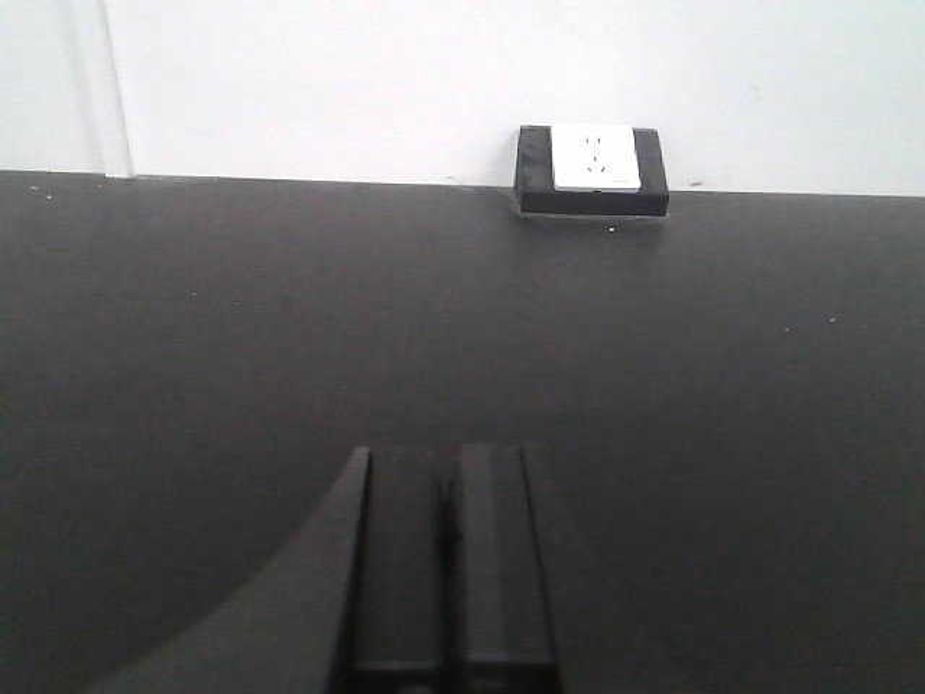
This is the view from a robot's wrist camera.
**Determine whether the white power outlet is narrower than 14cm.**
yes

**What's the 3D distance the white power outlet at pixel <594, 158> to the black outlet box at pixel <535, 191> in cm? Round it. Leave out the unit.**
7

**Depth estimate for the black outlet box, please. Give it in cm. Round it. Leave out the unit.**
72

